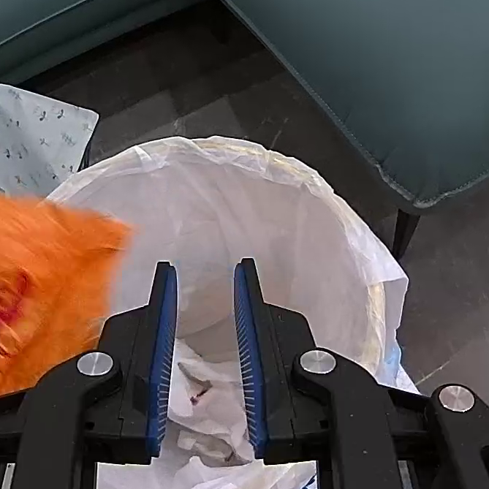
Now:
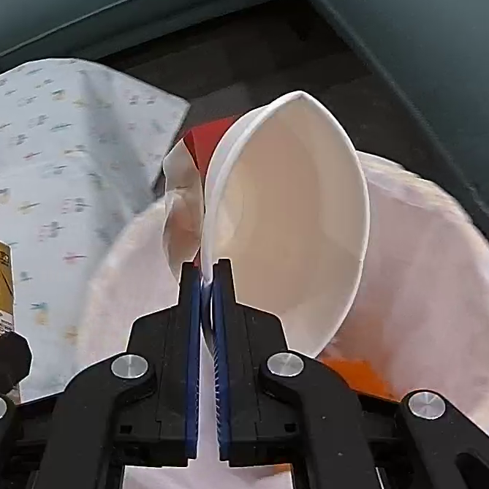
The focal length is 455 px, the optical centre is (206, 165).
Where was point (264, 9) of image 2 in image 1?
[186, 16]
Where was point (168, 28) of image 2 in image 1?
[88, 44]
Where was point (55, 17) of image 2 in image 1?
out of view
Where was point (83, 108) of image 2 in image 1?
out of view
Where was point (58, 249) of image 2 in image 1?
out of view
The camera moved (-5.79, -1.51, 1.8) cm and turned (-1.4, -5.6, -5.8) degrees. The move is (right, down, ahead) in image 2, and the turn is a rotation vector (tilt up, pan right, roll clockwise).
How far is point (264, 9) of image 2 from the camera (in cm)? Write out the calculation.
In image 1: (186, 16)
Lens distortion: too large to triangulate
Depth by eye: about 126.1 cm
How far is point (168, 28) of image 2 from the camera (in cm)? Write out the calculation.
In image 1: (88, 44)
Lens distortion: too large to triangulate
Depth by eye: about 99.3 cm
